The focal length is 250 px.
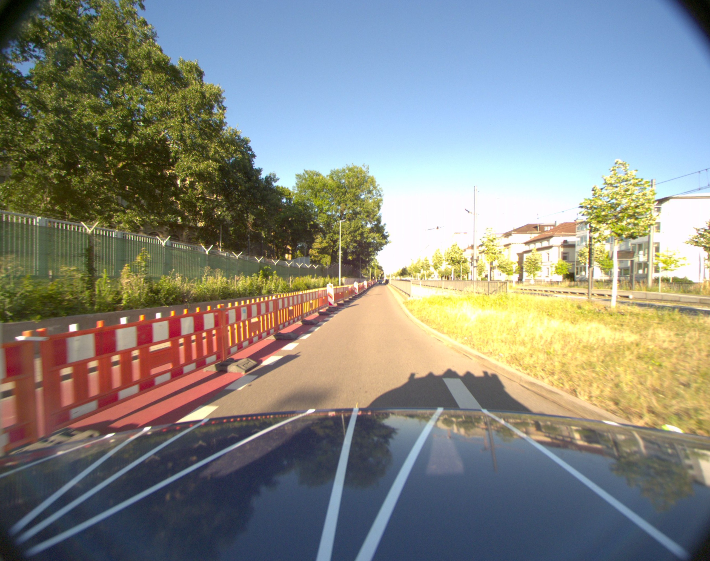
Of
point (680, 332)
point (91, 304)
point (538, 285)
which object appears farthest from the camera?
point (538, 285)

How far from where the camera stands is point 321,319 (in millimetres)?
10424

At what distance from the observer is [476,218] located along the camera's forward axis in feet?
73.4

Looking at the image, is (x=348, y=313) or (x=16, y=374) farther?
(x=348, y=313)

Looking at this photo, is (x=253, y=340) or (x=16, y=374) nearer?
(x=16, y=374)

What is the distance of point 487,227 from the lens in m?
18.8

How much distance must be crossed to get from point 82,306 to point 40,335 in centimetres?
108

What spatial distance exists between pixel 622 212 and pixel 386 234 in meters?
43.6

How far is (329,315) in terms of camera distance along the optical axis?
1082 centimetres

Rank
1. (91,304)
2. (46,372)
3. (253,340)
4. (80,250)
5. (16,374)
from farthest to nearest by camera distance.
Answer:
(80,250) → (91,304) → (253,340) → (46,372) → (16,374)

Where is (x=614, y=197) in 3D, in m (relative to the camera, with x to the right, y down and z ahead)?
(9.22, -3.04, 8.91)

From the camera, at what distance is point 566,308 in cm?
1002

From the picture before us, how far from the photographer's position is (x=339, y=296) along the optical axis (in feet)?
52.7

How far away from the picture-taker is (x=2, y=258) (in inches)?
251

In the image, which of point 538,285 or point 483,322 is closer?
point 483,322

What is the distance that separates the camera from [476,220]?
73.3 feet

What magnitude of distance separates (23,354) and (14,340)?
1.07 feet

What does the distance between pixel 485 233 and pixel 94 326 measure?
21.2 metres

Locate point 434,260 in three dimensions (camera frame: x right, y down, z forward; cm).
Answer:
(1186, -340, 3786)

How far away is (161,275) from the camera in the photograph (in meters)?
10.6

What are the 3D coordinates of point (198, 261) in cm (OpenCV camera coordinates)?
(-795, -111, 1254)

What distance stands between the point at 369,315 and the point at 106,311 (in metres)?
8.70

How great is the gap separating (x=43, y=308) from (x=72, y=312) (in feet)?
1.75
